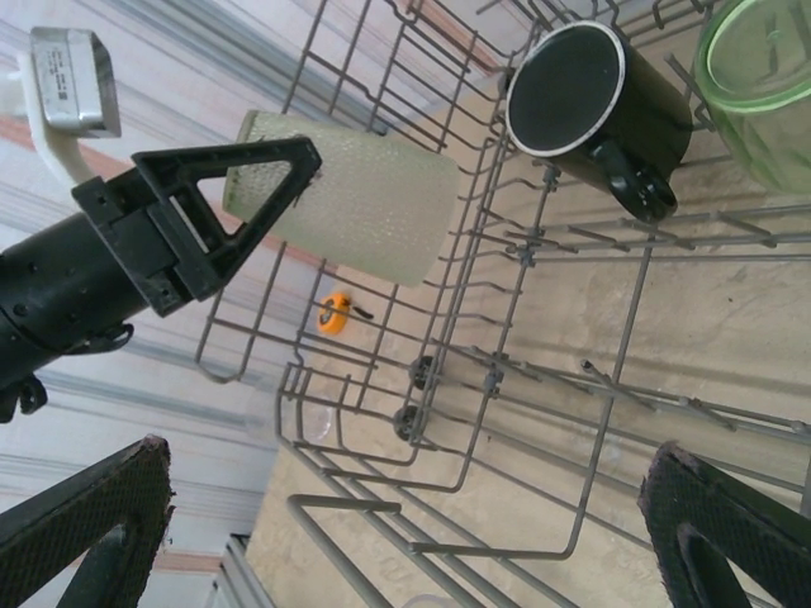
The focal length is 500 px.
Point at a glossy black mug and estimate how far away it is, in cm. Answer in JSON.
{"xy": [592, 110], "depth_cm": 27.9}
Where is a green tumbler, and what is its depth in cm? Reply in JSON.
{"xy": [753, 60], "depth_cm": 21.9}
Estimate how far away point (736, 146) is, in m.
0.25
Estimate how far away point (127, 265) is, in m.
0.21
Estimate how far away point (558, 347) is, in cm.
40.9
